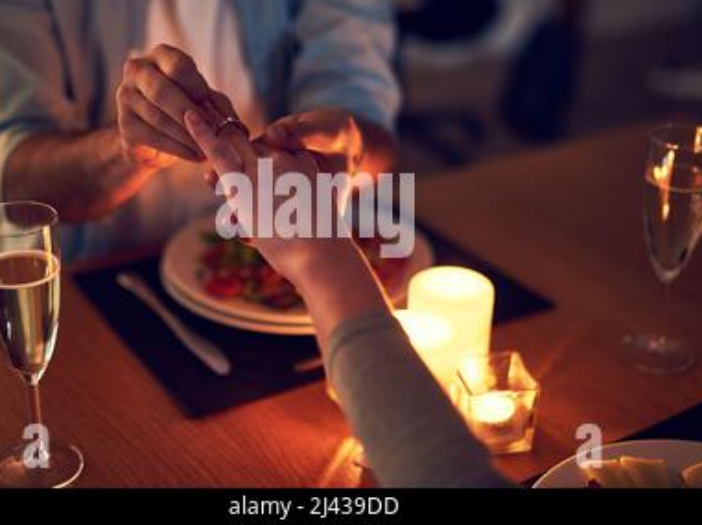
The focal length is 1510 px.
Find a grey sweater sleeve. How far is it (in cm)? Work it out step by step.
Position in the image: (402, 409)
Opposite edges: (339, 325), (459, 485)
Size in pixels = sqrt((459 - 339)^2 + (485 - 325)^2) = 200 px
True size ≈ 14.3 cm
Distance = focal length * true size / size in pixels = 1510 * 14.3 / 200 = 108.0 cm
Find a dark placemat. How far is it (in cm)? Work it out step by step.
Position in the image: (245, 347)
Opposite edges: (131, 347), (548, 306)
Size in pixels = sqrt((548 - 131)^2 + (347 - 306)^2) = 419 px
True size ≈ 39.0 cm
Distance = focal length * true size / size in pixels = 1510 * 39.0 / 419 = 140.5 cm
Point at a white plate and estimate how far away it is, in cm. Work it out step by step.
Position in the image: (238, 308)
Opposite edges: (161, 279), (406, 291)
Size in pixels = sqrt((406 - 161)^2 + (291 - 279)^2) = 245 px
True size ≈ 24.1 cm
Distance = focal length * true size / size in pixels = 1510 * 24.1 / 245 = 148.5 cm
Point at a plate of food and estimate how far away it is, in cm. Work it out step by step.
Position in the image: (257, 282)
Opposite edges: (161, 279), (428, 266)
Size in pixels = sqrt((428 - 161)^2 + (279 - 266)^2) = 267 px
True size ≈ 26.2 cm
Distance = focal length * true size / size in pixels = 1510 * 26.2 / 267 = 148.2 cm
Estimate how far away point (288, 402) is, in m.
1.347
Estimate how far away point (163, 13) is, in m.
1.818
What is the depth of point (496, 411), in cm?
127.1
